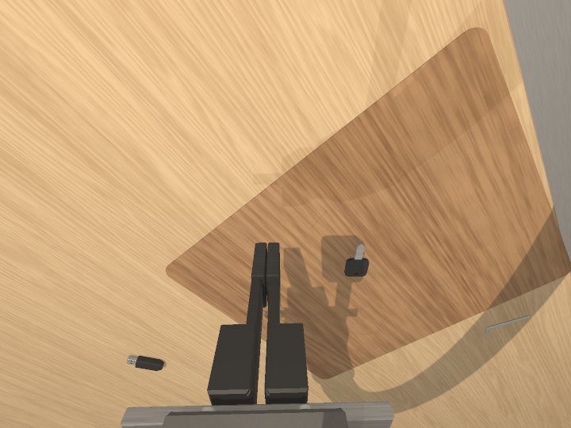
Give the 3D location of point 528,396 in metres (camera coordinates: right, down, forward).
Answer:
(0.408, 0.307, 0.452)

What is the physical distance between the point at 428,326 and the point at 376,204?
20.8cm

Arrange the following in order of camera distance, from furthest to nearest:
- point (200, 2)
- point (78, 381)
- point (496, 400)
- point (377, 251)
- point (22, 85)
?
point (496, 400) > point (78, 381) > point (377, 251) > point (22, 85) > point (200, 2)

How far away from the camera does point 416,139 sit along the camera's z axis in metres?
0.219

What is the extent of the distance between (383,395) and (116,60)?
55.3 centimetres

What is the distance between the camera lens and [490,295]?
1.042 feet

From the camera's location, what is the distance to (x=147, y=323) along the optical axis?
1.099 ft

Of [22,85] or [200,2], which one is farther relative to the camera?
[22,85]

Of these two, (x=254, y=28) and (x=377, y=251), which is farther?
(x=377, y=251)

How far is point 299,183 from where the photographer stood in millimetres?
237

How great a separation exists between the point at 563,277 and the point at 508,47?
0.274 meters

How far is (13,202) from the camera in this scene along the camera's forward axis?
0.243 m

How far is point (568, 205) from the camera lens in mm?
1217

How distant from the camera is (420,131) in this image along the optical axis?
216 mm

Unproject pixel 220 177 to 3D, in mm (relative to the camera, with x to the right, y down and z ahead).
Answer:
(-57, -31, 234)

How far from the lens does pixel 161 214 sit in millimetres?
253

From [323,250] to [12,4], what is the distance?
29.2cm
